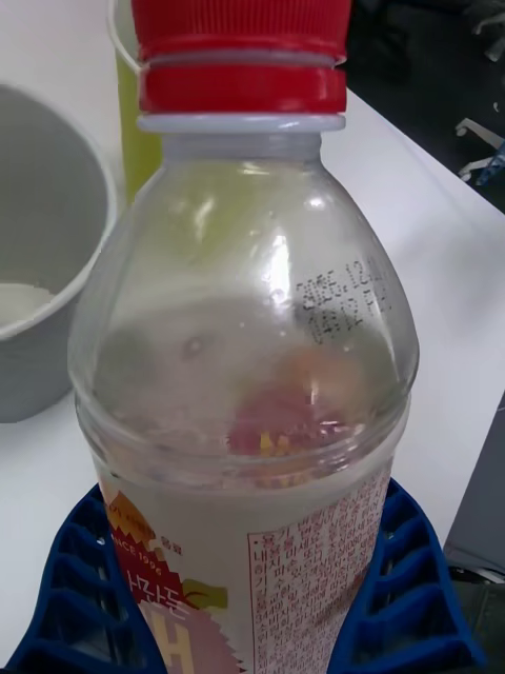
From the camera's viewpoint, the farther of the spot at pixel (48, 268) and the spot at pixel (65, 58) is the spot at pixel (65, 58).
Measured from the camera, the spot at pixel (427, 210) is 71.8 cm away.
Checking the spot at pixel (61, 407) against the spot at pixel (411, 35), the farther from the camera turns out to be the spot at pixel (411, 35).
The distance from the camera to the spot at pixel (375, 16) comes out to 237.5 cm.
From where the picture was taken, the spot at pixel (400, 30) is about 256.0 cm away.
